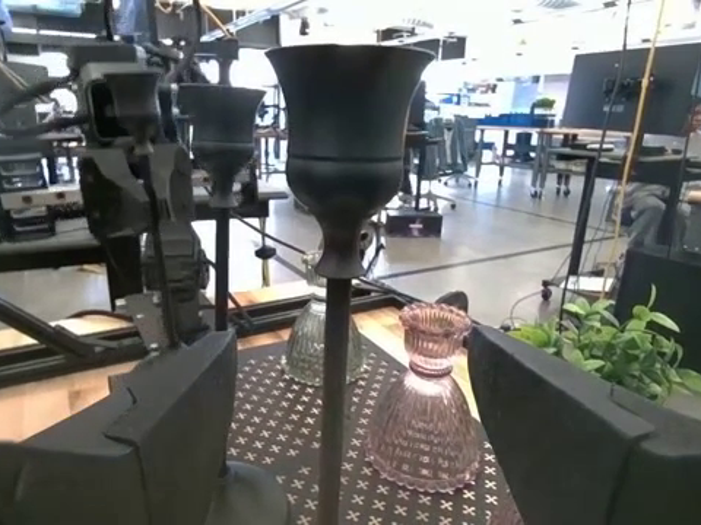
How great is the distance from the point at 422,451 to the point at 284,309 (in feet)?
1.853

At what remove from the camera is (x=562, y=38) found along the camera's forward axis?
5.120 m

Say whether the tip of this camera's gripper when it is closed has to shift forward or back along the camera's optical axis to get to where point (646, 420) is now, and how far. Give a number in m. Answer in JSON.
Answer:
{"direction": "back", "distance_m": 0.042}

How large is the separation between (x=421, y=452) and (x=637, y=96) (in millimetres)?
2826

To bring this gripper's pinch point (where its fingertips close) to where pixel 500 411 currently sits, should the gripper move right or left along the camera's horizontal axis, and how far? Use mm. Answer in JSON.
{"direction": "right", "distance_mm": 28}

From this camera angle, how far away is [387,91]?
0.088 metres

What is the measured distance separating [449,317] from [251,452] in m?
0.143

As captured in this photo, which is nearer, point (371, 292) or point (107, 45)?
point (107, 45)

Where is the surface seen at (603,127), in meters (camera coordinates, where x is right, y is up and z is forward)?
(1.349, 0.723, 2.654)

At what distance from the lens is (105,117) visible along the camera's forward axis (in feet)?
1.118

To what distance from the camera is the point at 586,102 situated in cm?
288.1

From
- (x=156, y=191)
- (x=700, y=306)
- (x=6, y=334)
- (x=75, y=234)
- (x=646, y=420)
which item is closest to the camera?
(x=646, y=420)

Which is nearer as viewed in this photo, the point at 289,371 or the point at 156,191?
the point at 156,191

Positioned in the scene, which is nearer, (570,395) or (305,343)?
(570,395)

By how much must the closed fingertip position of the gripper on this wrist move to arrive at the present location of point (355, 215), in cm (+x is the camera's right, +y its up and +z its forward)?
(0.0, 2.9, -1.3)

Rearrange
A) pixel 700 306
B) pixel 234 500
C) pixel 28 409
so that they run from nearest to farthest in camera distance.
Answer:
pixel 234 500 → pixel 28 409 → pixel 700 306

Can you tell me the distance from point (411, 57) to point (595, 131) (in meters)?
3.212

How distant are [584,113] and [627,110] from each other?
1.042ft

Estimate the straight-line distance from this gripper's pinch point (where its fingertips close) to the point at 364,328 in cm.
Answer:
67.0

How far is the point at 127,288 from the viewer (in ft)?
3.281

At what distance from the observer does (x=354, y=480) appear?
26.7 cm

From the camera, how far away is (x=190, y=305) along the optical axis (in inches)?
25.23

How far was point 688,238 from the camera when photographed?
2577mm

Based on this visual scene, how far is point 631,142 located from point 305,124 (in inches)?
104.23

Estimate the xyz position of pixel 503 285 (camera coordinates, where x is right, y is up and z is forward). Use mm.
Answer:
(1081, -164, 3486)

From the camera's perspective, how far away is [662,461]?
0.059 metres

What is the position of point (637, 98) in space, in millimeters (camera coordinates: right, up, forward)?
(1443, 830, 2518)
